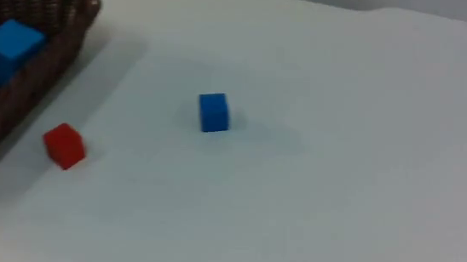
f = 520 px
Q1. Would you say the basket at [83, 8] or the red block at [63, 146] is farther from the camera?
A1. The basket.

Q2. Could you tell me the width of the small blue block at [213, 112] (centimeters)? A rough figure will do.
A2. ~3 centimeters.

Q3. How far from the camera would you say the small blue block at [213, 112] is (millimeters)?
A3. ~533 millimeters.

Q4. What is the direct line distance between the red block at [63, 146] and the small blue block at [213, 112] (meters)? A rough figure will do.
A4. ~0.15 meters.

